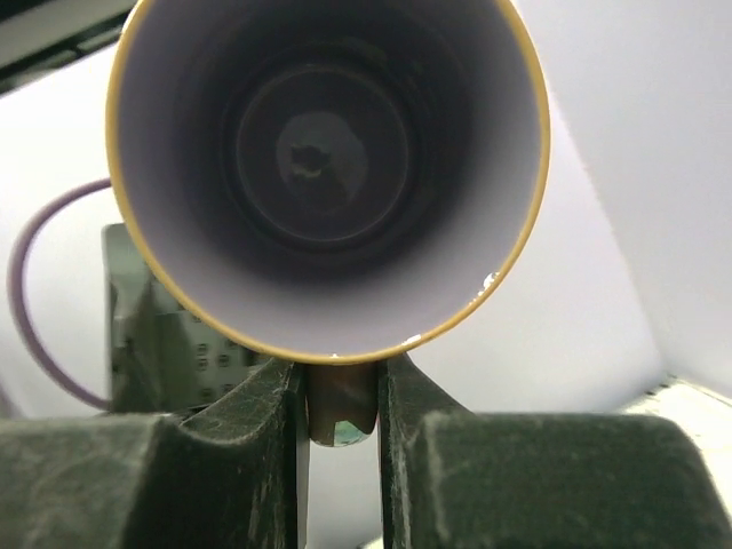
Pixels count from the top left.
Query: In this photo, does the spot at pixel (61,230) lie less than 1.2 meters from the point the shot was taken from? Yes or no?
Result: Yes.
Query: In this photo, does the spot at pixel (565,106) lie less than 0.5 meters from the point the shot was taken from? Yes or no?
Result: No.
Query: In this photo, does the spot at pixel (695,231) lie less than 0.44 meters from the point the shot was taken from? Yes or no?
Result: No.
